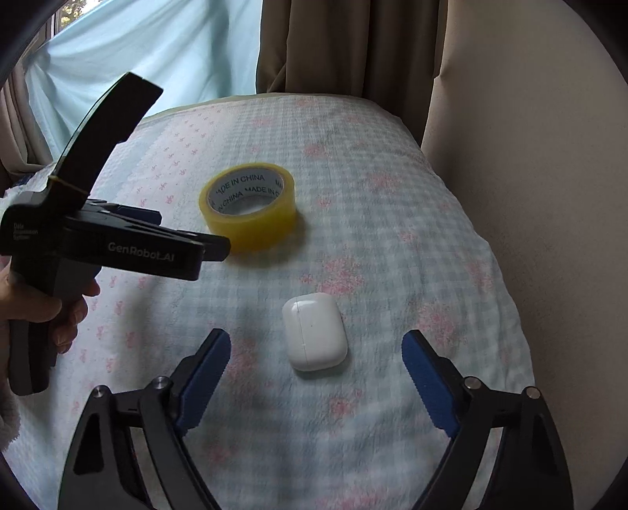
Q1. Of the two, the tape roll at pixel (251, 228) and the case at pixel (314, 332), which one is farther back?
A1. tape roll

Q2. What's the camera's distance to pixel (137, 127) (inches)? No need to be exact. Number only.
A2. 16

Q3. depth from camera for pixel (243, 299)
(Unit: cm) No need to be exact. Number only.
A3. 20

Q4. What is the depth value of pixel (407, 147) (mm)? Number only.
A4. 361

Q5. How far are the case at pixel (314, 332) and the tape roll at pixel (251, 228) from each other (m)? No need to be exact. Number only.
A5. 0.10

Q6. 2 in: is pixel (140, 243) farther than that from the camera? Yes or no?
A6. yes

